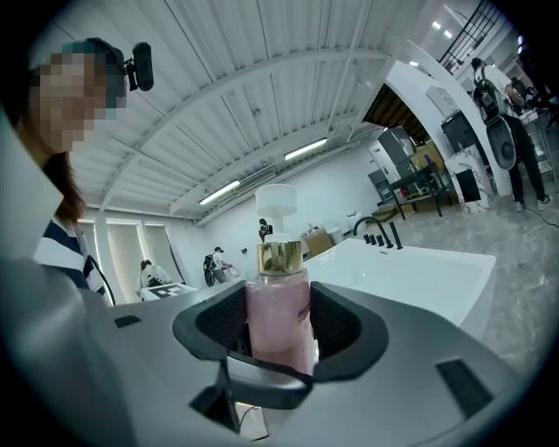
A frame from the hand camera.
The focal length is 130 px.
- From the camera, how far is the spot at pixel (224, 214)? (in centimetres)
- It's 424.5 centimetres away.
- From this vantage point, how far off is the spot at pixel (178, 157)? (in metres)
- Around 1.765 metres.
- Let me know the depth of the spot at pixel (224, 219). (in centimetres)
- 423.1 centimetres.
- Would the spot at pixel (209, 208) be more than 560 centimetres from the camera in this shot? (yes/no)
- No
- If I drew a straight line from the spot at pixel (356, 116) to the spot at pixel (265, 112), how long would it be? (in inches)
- Estimated: 91.7 inches.
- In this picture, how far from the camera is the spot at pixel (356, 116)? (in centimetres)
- Somewhere near 244.8 centimetres.
